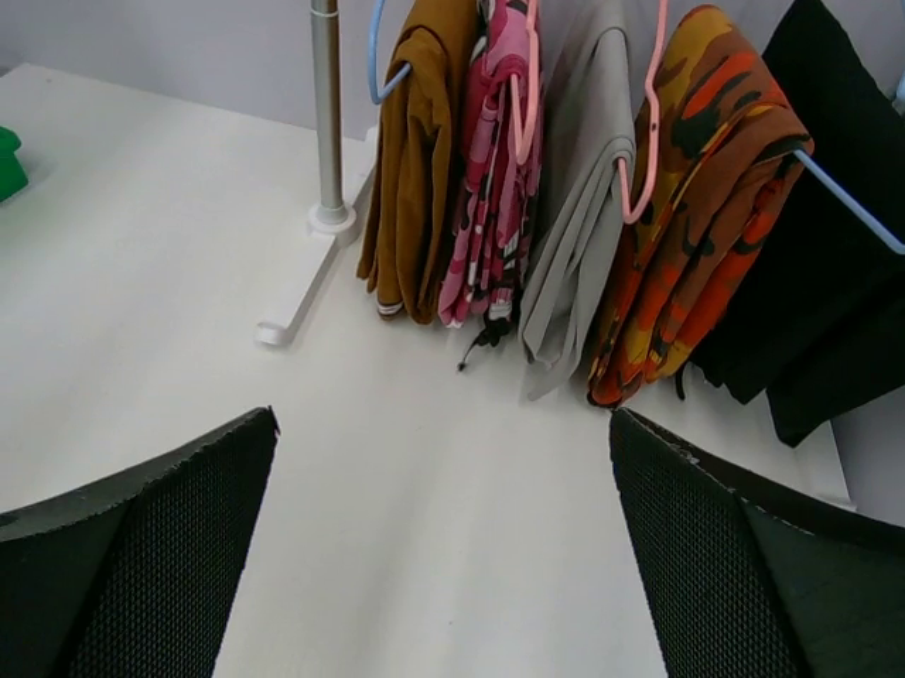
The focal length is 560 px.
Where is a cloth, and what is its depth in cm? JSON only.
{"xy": [730, 130], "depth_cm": 35.0}
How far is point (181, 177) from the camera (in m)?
0.689
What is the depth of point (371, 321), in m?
0.581
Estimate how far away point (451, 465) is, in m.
0.494
